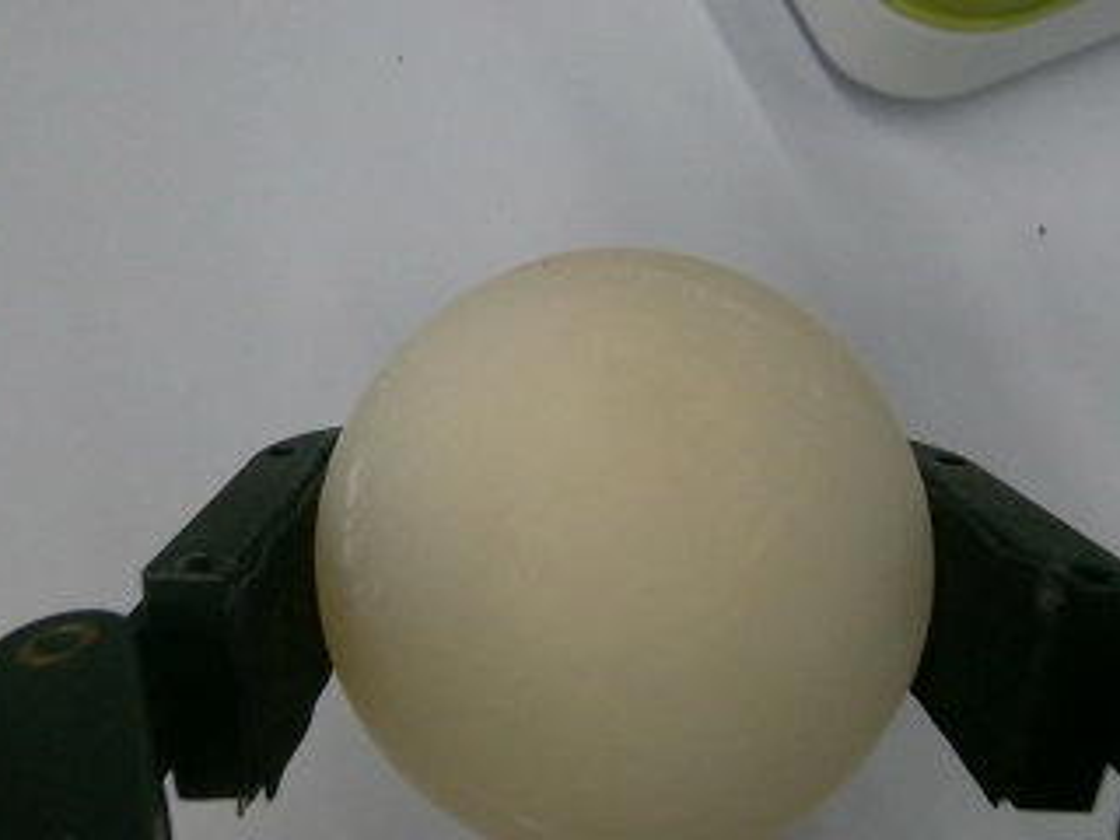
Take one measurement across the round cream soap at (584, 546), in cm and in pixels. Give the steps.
Actual size ≈ 6.1 cm
Edges: (320, 546), (929, 546)
Apparent size = 929 − 320 = 609 px
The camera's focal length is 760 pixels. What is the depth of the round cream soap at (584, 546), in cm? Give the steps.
Depth = focal length × actual size ÷ apparent size = 760 × 6.1 ÷ 609 = 7.6 cm
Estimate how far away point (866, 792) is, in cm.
13.0
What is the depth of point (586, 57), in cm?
16.5
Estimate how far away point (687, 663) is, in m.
0.07
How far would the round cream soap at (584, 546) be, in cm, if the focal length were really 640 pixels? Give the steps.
Depth = focal length × actual size ÷ apparent size = 640 × 6.1 ÷ 609 = 6.4 cm
